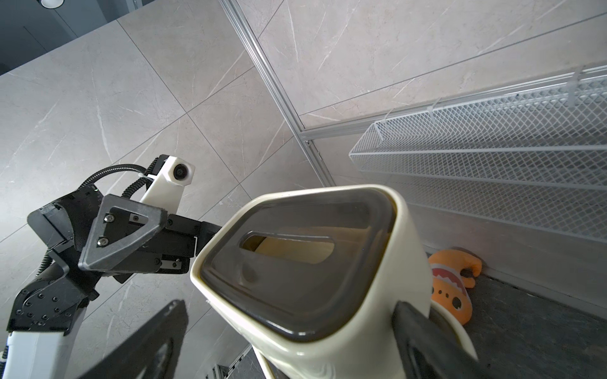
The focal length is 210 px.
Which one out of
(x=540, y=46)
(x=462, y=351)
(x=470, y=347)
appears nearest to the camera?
(x=462, y=351)

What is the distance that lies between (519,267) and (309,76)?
652mm

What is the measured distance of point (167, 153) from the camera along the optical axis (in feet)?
1.982

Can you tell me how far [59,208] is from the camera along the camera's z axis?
0.241 m

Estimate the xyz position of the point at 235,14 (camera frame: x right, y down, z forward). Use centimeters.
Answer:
(-16.8, -48.1, 62.4)

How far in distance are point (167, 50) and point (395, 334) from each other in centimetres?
74.6

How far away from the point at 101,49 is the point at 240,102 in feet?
1.138

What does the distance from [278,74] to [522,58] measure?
22.37 inches

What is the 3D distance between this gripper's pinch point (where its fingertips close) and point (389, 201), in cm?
7.4

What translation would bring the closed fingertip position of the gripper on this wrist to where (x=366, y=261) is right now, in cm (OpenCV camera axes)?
(3.4, -1.9, 0.4)

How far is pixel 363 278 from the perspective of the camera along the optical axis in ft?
0.313

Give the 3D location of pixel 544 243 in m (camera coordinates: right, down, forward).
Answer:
(0.475, 0.094, 0.401)

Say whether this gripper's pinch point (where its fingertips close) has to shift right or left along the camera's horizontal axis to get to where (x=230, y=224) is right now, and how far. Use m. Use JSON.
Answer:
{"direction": "left", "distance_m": 0.057}

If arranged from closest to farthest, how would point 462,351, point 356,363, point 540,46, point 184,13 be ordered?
1. point 462,351
2. point 356,363
3. point 540,46
4. point 184,13

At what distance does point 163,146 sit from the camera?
1.963 feet

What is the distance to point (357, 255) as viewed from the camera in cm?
10.5

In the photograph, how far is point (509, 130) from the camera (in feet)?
1.026

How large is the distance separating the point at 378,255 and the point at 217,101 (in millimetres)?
675

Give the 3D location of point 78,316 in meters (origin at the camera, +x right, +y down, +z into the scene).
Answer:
(-0.275, 0.152, 0.273)

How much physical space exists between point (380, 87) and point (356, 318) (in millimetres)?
471

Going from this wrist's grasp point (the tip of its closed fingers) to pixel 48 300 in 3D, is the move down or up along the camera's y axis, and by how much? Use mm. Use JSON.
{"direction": "down", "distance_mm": 68}

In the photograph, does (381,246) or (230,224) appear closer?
(381,246)

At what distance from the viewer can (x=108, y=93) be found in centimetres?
53.2

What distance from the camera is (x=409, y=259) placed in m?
0.107

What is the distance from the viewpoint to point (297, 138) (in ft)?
2.587

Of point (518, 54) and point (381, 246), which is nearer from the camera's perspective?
point (381, 246)

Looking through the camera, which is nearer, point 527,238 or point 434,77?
point 434,77
